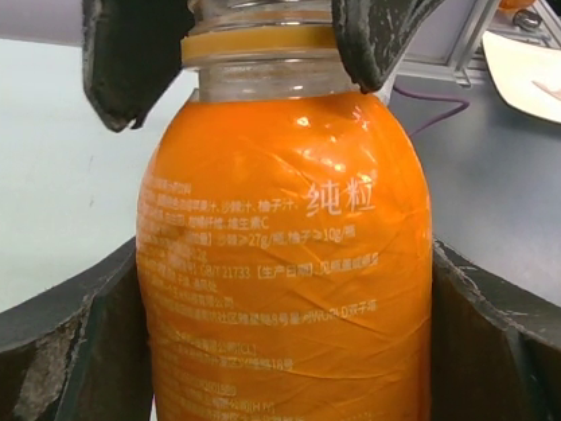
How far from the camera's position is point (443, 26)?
0.78 meters

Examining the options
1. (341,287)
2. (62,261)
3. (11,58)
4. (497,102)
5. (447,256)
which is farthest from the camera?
(497,102)

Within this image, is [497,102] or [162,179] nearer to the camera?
[162,179]

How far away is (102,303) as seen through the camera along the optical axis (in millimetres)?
100

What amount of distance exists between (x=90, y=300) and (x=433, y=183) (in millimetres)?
593

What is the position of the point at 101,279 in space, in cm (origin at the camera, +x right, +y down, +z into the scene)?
(-3.7, 1.4, 11.1)

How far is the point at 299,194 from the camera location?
0.307ft

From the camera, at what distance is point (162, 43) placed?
0.14 meters

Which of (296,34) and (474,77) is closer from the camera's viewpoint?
(296,34)

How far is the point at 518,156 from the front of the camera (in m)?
0.71

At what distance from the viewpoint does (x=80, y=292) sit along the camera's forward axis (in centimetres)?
10.3

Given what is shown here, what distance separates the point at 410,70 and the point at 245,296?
773 mm

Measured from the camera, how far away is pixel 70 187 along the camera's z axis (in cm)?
55.3

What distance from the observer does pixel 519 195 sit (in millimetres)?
657

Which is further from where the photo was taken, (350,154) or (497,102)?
(497,102)

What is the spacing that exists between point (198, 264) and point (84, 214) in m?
0.47

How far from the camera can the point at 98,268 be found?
119 millimetres

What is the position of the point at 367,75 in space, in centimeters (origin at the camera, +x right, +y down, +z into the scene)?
(1.6, -2.5, 9.6)

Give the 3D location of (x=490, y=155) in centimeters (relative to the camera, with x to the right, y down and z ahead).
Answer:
(28.4, -7.5, 69.9)

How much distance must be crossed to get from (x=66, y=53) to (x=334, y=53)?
0.69 metres

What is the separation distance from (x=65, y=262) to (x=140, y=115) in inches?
16.04

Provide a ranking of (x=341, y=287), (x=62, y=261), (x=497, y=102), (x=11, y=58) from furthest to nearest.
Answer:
1. (x=497, y=102)
2. (x=11, y=58)
3. (x=62, y=261)
4. (x=341, y=287)

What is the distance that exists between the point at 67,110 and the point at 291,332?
0.61 metres
